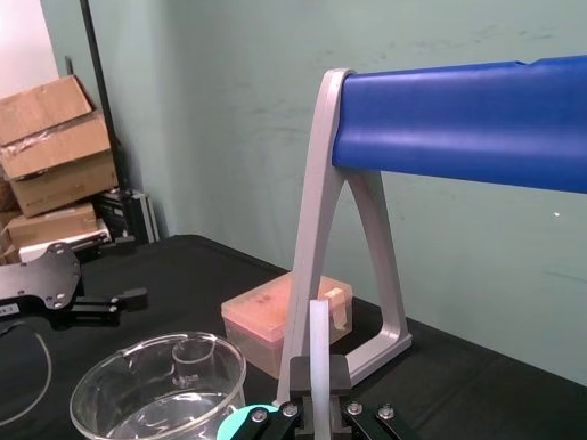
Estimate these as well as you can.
Prompt: Give the depth of the surface at [420, 102] relative to the camera. (Unit: m) Digits only.
Response: 0.285

Prompt: camera to the surface at [328, 73] distance pls
(Unit: m) Digits only.
Response: 0.338

Prompt: Estimate, in the real 3D scene, the distance from the surface at [459, 366] to the surface at [43, 230]. (Unit: m) Digits only.
Response: 1.612

Prompt: Where along the depth axis is the surface at [435, 345], counting from the camera? (Unit: m) Digits only.
Response: 0.455

Prompt: Check whether the distance from the camera to the surface at [408, 355] is below 0.2 metres.
Response: No

